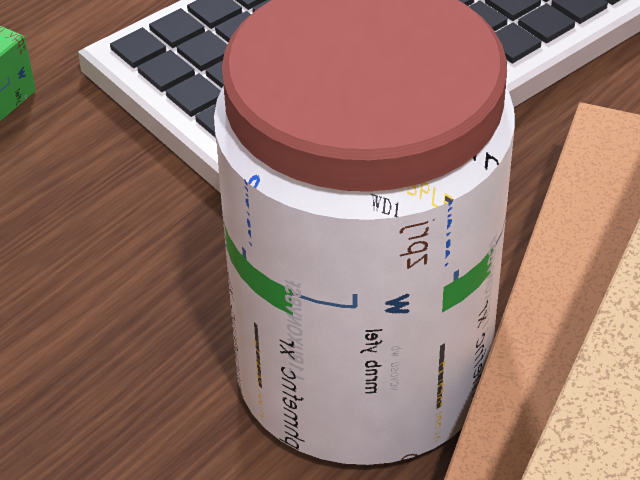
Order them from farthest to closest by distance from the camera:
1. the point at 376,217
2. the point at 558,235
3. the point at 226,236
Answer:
the point at 558,235 > the point at 226,236 > the point at 376,217

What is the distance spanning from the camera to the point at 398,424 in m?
0.467

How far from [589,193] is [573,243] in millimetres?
25

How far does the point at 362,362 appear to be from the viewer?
17.47 inches

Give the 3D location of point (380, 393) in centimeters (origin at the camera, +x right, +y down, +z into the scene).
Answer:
(1.8, 4.5, 45.4)

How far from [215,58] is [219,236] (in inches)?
3.26

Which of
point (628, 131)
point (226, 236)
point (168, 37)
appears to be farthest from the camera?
point (168, 37)

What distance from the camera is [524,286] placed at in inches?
19.27

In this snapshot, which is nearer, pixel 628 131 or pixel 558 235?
pixel 558 235

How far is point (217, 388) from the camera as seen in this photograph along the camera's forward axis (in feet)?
1.671

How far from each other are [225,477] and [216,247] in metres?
0.101

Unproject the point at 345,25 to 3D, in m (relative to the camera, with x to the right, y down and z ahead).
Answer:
(0.007, -0.059, 0.426)

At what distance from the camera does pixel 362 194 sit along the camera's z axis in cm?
40.1

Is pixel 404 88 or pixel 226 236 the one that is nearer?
pixel 404 88

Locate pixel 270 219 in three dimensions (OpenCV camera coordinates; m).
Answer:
(-0.013, -0.006, 0.414)

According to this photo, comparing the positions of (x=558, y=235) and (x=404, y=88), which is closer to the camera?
(x=404, y=88)

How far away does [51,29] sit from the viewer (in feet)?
2.113

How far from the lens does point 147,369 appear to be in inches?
20.29

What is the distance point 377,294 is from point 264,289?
0.035m

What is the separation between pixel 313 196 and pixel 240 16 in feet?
0.764

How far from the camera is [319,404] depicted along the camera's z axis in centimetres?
46.1

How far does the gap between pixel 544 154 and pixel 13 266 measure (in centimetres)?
20.3

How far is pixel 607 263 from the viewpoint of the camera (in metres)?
0.496
